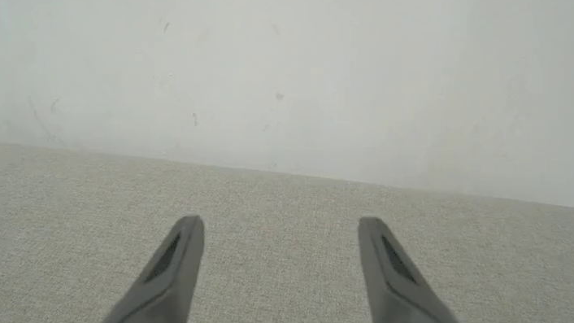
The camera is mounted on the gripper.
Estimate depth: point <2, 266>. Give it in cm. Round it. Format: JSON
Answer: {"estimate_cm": 29}
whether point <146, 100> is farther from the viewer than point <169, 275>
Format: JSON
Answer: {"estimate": true}
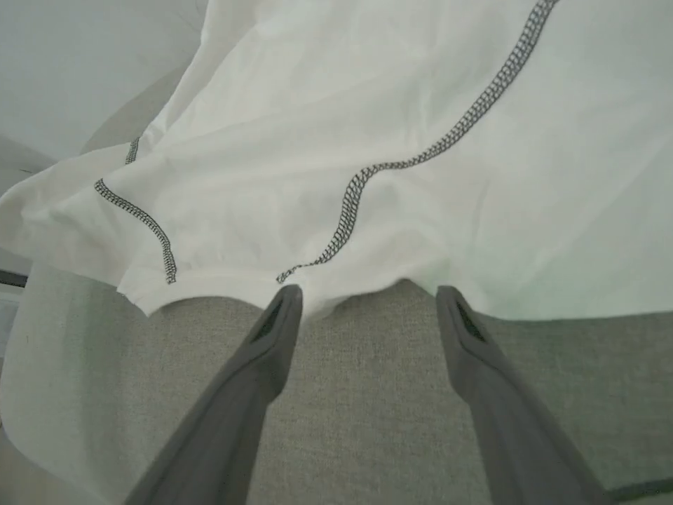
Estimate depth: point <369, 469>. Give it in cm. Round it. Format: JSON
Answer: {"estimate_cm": 13}
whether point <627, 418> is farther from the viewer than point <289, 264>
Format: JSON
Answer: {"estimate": false}
